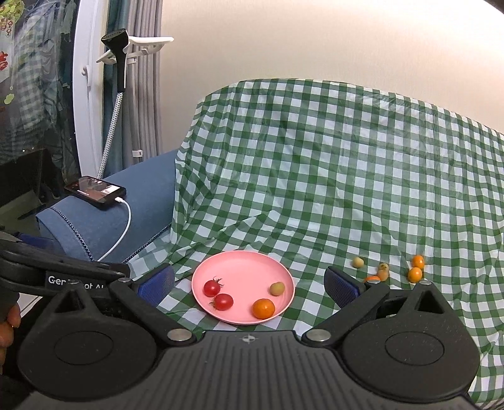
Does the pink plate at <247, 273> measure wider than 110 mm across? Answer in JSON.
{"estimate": true}
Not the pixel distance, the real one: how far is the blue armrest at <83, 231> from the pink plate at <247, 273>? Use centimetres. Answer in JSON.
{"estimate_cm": 34.6}
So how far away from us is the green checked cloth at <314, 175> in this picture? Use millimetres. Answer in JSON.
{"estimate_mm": 709}
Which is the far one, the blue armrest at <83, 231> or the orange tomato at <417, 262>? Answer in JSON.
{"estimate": "orange tomato"}
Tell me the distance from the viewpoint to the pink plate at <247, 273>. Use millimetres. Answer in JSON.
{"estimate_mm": 494}
